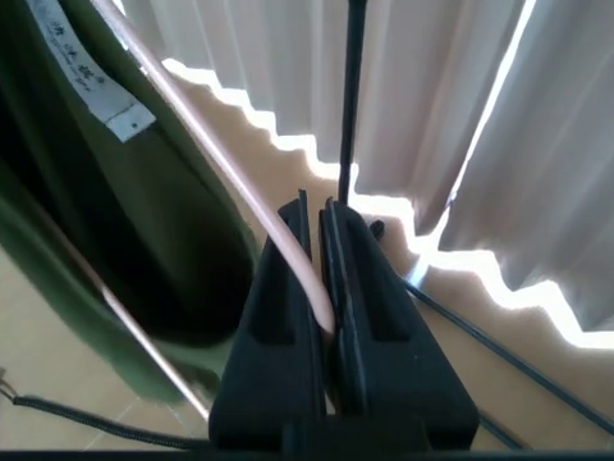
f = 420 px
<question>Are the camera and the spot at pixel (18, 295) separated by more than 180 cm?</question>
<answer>No</answer>
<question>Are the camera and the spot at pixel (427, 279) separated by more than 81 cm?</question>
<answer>Yes</answer>
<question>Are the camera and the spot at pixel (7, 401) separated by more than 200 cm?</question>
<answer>No</answer>
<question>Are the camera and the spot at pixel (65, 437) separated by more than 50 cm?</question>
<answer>Yes</answer>
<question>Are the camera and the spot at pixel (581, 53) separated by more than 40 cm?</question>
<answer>Yes</answer>
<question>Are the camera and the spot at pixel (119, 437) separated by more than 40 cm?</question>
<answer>Yes</answer>
